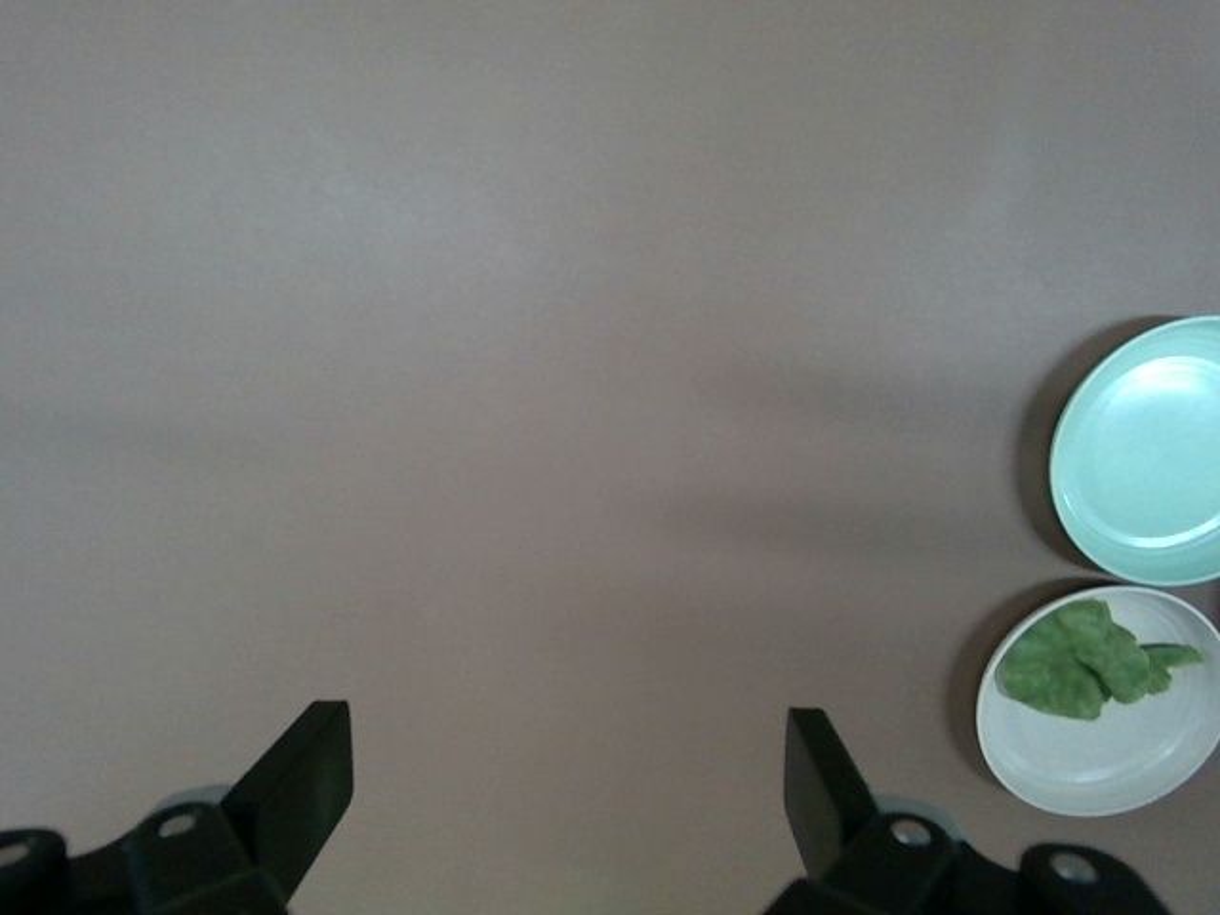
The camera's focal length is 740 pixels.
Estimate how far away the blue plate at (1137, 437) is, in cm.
55.0
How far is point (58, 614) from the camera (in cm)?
57.8
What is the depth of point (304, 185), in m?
0.509
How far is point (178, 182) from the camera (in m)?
0.508
